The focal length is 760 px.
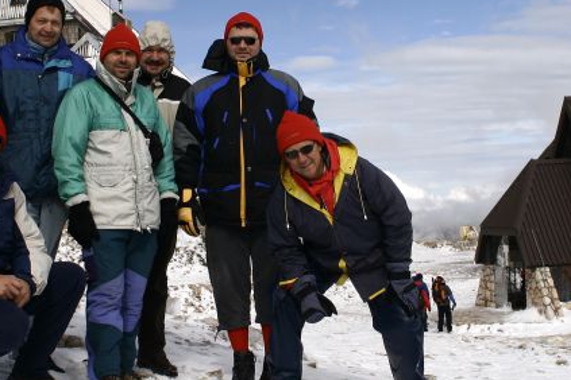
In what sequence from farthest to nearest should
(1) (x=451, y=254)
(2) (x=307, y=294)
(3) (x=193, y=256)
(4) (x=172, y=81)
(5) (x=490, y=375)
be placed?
(1) (x=451, y=254) → (3) (x=193, y=256) → (5) (x=490, y=375) → (4) (x=172, y=81) → (2) (x=307, y=294)

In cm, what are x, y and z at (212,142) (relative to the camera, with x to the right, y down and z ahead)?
(-50, -34, 525)

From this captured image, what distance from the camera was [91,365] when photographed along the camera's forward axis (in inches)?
205

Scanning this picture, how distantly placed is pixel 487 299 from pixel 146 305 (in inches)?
769

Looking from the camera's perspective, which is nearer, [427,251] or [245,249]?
[245,249]

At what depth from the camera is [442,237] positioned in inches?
1752

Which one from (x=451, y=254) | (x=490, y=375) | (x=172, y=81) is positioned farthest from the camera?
(x=451, y=254)

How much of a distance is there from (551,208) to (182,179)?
18355 mm

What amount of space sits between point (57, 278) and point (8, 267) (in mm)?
348

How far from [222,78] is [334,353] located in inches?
176

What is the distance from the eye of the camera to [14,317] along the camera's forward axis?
4.27 m

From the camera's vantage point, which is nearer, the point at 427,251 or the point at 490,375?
the point at 490,375

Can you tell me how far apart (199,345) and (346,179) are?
336 cm

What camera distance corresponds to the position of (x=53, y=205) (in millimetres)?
5139

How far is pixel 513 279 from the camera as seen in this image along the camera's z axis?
22.6 meters

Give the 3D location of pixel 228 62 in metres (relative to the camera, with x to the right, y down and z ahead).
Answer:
(-0.40, -0.91, 5.34)

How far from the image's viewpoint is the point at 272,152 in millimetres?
5249

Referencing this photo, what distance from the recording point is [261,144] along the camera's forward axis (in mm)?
5223

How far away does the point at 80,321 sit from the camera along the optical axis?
25.8 ft

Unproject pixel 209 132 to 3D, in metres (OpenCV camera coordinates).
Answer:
(-0.52, -0.40, 5.25)

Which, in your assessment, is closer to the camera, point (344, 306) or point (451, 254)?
point (344, 306)

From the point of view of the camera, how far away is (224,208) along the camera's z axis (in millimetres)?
5236

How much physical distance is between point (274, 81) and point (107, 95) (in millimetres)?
1158
